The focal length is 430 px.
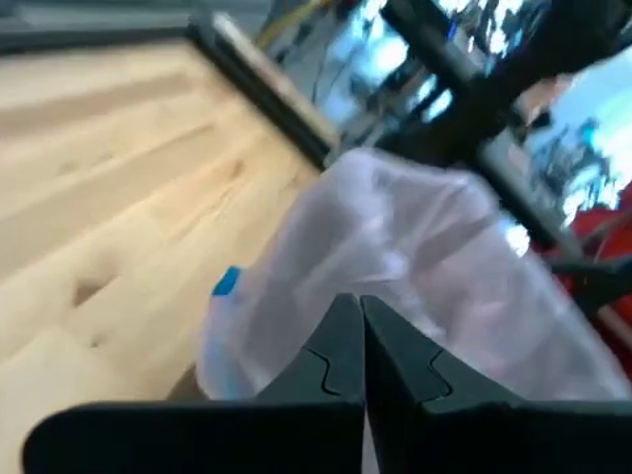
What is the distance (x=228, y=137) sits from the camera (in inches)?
23.01

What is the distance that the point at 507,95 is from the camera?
52.3 centimetres

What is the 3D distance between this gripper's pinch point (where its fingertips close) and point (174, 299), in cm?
30.5

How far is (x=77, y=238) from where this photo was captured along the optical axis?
35.2 cm

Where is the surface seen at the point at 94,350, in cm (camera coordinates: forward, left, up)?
(31.0, 16.1, -8.3)

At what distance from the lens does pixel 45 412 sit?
0.268m

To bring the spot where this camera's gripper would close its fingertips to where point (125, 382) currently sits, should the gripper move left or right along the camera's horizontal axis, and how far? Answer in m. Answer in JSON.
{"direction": "left", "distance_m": 0.151}

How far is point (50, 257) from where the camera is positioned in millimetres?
329

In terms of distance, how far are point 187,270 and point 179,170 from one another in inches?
5.26

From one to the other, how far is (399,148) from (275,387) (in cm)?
60.1

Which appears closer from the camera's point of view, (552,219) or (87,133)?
(87,133)

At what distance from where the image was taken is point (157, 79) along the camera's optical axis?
0.557 metres

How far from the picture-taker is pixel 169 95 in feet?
1.812

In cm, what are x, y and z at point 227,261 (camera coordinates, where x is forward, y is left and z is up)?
(45.0, 9.3, -2.6)

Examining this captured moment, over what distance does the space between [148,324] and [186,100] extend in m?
0.340

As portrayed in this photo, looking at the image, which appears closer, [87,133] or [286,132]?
[87,133]

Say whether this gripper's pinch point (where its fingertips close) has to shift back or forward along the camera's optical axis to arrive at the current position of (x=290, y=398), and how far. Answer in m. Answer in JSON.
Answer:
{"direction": "back", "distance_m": 0.052}

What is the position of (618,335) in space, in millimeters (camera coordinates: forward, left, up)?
(1951, -1418, -460)

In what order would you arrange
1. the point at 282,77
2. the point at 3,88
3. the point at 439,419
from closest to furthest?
the point at 439,419
the point at 3,88
the point at 282,77

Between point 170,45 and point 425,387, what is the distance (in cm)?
68.3

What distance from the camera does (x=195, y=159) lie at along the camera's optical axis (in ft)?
1.681

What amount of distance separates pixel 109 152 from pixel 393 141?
0.386m

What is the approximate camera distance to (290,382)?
2.43 inches

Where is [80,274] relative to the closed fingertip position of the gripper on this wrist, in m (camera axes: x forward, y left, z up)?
(0.228, 0.197, -0.009)

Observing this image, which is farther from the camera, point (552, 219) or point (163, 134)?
point (552, 219)

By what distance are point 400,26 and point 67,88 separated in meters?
0.725

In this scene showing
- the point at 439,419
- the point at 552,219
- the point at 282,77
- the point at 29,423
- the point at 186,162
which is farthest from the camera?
the point at 552,219
